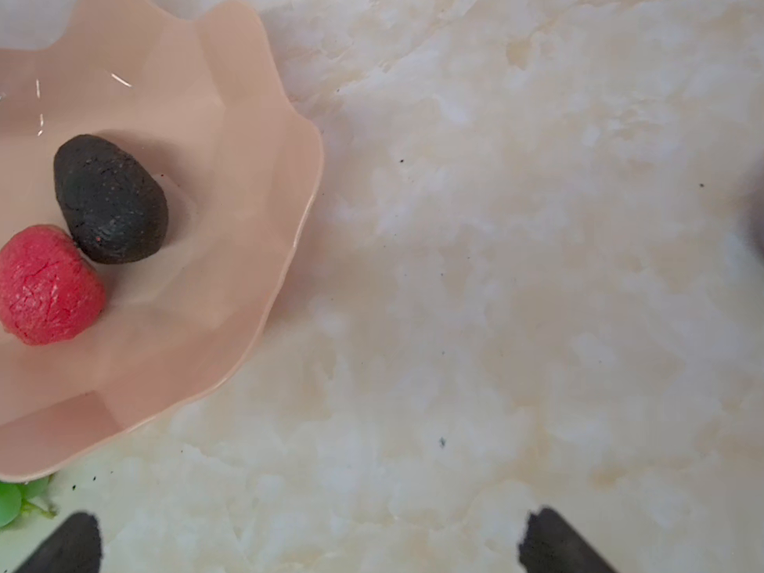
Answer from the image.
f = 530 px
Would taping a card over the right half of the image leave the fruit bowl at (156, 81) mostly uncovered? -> yes
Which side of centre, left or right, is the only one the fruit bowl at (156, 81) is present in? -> left
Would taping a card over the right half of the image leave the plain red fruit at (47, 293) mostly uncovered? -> yes
